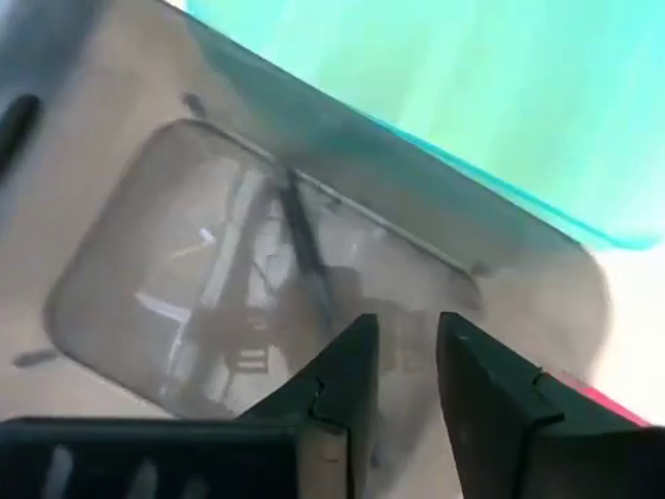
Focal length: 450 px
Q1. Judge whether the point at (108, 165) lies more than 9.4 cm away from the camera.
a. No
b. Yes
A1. b

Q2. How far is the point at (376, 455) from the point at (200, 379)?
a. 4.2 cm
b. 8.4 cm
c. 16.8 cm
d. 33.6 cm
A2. b

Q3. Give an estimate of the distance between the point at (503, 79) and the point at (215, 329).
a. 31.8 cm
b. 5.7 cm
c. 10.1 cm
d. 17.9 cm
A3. d

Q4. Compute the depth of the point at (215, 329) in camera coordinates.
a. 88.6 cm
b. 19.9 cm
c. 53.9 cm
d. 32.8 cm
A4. b

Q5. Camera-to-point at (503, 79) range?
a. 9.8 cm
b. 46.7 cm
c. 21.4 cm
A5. c

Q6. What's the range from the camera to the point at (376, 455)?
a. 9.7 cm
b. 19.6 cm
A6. b

